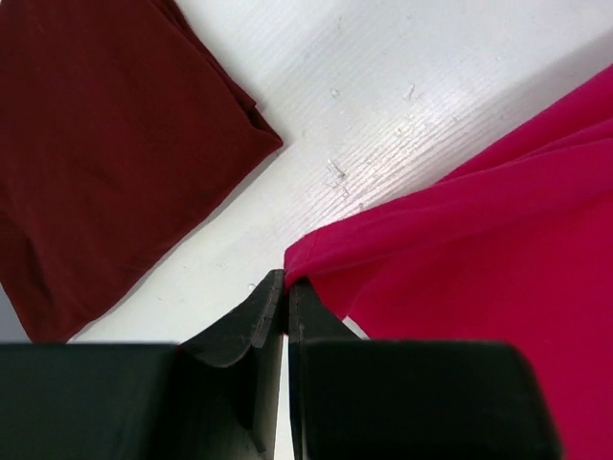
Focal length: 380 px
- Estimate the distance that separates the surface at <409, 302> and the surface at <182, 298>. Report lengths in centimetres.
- 16.3 cm.
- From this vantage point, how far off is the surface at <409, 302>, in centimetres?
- 21.1 cm.
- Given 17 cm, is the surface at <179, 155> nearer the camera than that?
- No.
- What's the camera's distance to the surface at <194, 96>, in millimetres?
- 208 mm.
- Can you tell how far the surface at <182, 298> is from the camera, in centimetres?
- 27.7 cm.
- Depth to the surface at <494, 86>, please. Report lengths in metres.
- 0.190 m.
